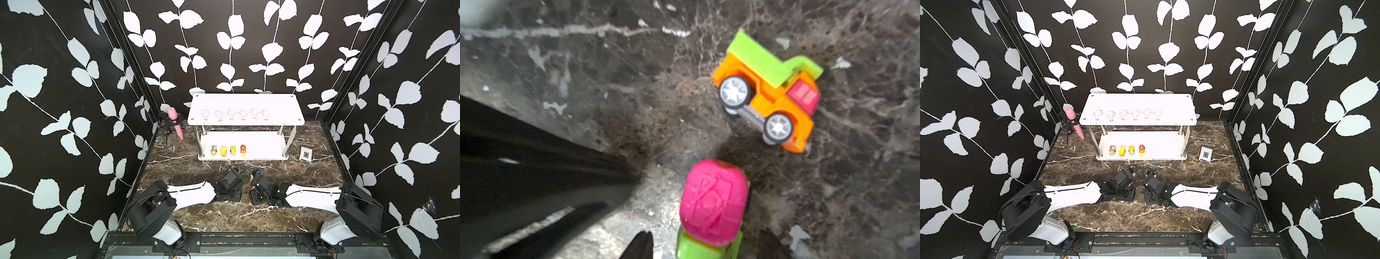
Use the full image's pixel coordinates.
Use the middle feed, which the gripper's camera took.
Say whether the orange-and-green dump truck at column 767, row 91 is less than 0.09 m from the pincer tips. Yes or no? yes
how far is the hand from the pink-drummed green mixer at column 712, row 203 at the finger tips 0.8 in in a straight line.
